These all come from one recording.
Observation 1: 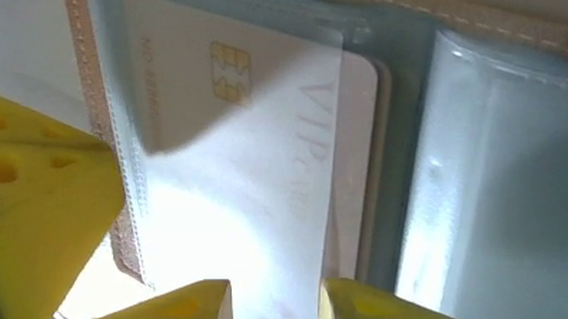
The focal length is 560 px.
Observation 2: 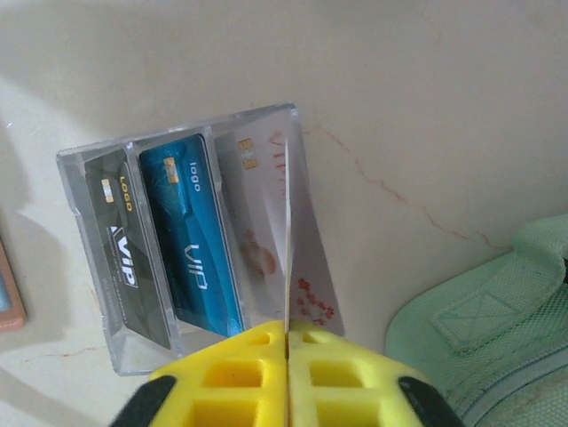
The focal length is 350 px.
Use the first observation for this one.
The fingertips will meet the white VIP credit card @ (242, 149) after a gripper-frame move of 0.7 centimetres to the left, 1.4 centimetres up and 2.7 centimetres forward.
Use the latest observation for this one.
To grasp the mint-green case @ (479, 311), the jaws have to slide right.
